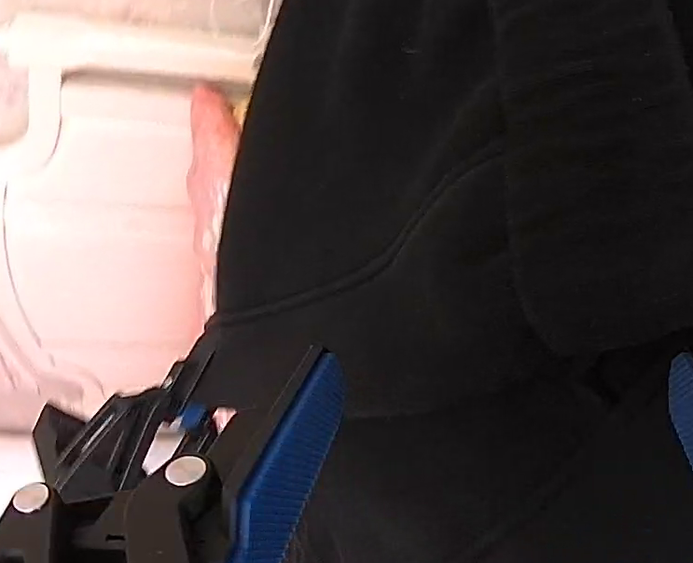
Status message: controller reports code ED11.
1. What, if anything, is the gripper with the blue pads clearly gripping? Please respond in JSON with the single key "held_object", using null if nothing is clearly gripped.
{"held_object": null}
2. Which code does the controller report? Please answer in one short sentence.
The controller reports code ED11.
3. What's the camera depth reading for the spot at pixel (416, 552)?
0.226 metres
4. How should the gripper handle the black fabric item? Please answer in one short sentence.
It should grasp a fold of the fabric gently and lift slowly, so as not to snag the seams.
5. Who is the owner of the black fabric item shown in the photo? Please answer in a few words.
Cannot tell from the photo.
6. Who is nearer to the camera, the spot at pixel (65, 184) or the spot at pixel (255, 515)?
the spot at pixel (255, 515)
